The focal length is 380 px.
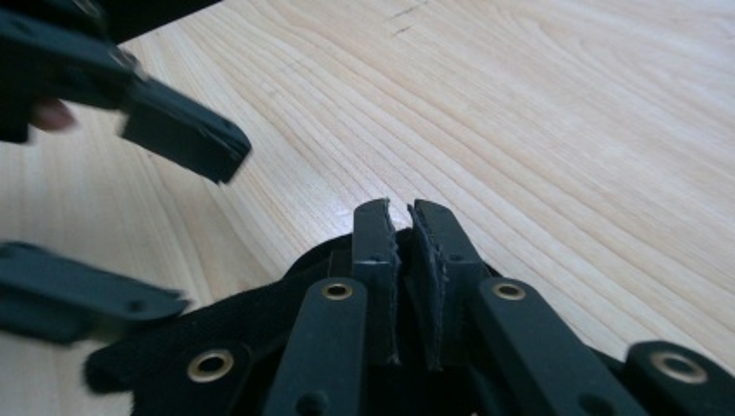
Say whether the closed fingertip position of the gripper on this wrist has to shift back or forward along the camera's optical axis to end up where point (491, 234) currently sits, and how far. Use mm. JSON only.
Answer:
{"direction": "forward", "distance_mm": 42}

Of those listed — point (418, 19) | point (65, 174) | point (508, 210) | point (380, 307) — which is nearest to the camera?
point (380, 307)

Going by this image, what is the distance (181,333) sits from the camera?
0.236 ft

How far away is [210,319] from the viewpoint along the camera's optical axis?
7.6 cm

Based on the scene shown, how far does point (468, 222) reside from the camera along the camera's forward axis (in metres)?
0.159

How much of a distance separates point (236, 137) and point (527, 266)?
0.389ft

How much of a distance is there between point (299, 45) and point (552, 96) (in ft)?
0.567

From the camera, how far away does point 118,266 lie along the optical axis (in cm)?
17.2

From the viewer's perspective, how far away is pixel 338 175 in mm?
186

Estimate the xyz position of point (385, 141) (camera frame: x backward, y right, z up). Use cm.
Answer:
(-19.7, 1.0, 3.5)

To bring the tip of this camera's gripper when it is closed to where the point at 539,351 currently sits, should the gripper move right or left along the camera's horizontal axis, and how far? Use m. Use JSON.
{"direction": "right", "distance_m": 0.016}

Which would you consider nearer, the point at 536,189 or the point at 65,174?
the point at 536,189

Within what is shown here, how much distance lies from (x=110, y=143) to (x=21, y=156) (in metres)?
0.058

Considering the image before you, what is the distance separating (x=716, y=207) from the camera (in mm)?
147

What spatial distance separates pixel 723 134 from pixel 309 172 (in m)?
0.191

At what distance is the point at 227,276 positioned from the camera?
0.526ft

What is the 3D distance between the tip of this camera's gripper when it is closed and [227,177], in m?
0.070

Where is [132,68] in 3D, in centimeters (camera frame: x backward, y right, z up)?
(-11.9, -7.4, 4.4)

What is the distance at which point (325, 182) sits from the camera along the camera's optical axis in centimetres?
18.5

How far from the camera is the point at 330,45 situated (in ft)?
0.861

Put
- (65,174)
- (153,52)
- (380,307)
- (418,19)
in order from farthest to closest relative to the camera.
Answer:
1. (153,52)
2. (418,19)
3. (65,174)
4. (380,307)

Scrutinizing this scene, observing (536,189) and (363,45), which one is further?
(363,45)

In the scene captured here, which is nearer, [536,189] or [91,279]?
[91,279]

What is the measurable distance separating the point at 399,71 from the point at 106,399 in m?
0.214

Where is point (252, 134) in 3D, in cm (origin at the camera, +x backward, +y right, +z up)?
(-21.6, -6.6, 4.2)

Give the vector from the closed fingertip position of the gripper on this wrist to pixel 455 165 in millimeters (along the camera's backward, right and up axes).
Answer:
(-67, 33, 27)

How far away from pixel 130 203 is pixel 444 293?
0.602 ft
